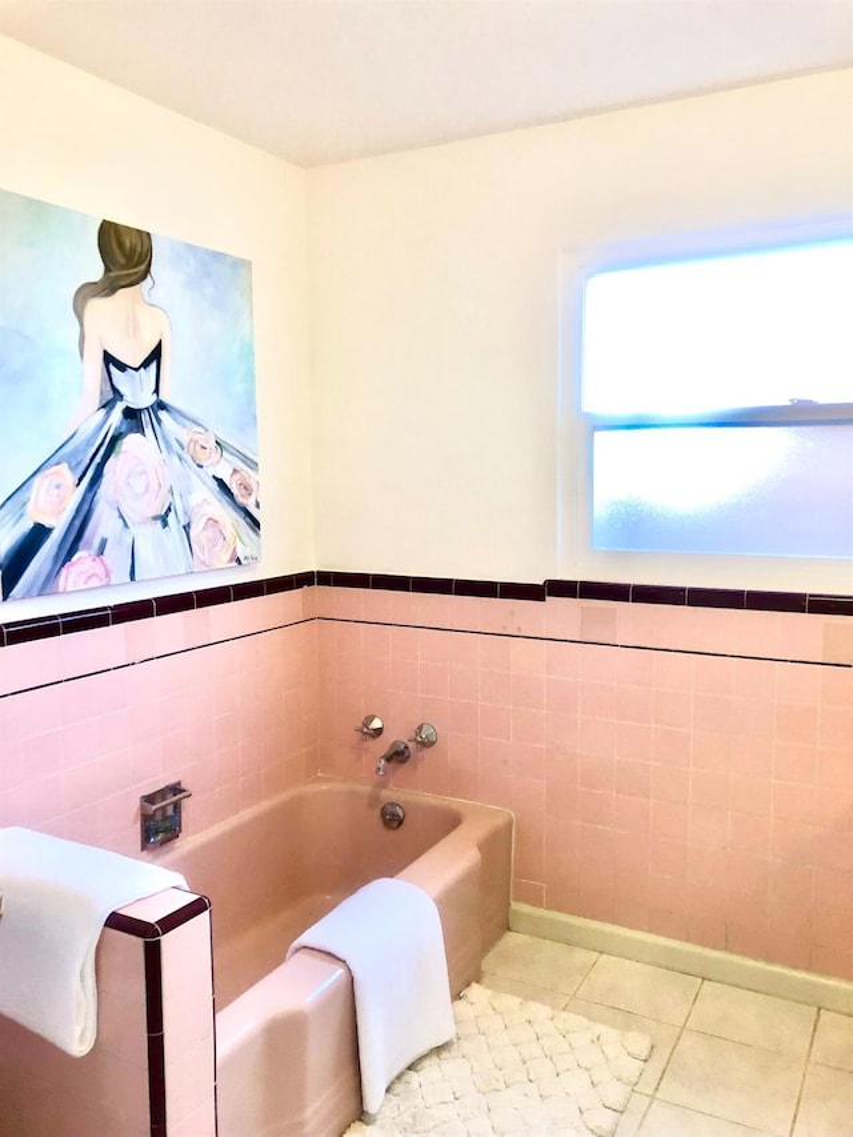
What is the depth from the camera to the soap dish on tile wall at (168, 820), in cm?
235.0
